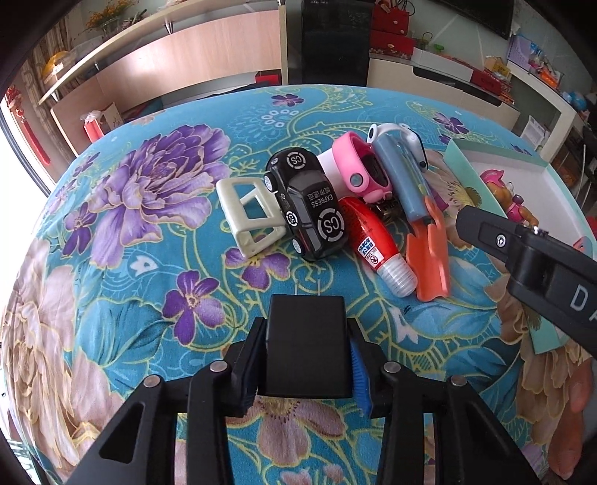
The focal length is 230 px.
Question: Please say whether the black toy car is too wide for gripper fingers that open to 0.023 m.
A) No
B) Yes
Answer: B

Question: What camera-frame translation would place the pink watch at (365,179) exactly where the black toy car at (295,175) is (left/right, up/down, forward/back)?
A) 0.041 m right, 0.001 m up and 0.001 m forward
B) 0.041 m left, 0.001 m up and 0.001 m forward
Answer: B

